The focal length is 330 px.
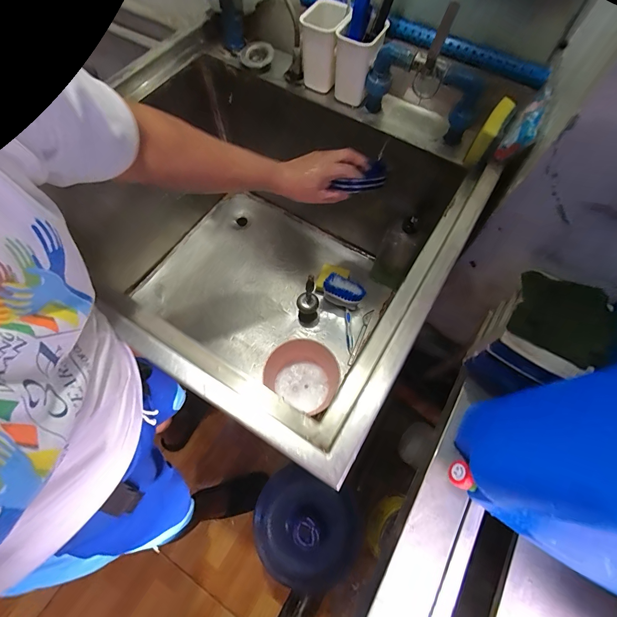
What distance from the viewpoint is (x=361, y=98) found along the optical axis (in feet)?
2.107

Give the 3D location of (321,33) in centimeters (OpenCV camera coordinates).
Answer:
(2.4, -49.9, 59.4)

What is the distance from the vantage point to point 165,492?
64.9 cm

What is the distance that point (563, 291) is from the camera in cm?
56.5

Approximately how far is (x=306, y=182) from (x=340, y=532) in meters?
0.772

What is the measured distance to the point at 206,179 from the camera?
0.473 meters

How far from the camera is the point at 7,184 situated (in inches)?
8.79

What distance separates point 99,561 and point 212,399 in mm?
385

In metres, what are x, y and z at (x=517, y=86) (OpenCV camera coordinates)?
(0.390, -0.413, 0.610)

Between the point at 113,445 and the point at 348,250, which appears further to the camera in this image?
the point at 348,250

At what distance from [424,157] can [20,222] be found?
0.633 m

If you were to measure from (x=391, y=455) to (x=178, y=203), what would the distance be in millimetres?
1185

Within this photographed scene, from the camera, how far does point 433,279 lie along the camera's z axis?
494mm

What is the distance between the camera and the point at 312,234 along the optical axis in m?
1.011

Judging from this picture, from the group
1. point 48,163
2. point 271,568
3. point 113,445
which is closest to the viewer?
point 48,163

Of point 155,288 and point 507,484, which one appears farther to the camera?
point 155,288

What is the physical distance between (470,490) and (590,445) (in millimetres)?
273

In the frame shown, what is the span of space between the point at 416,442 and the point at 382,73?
1077 mm

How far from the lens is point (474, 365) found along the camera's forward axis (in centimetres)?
62.9

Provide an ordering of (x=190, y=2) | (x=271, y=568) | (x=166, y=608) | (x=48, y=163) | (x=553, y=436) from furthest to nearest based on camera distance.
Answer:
(x=166, y=608) > (x=190, y=2) > (x=271, y=568) > (x=553, y=436) > (x=48, y=163)

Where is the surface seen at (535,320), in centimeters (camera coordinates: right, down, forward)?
(37.4, 2.0, 54.0)

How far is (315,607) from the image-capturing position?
1.052 m

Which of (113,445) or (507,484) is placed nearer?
(113,445)
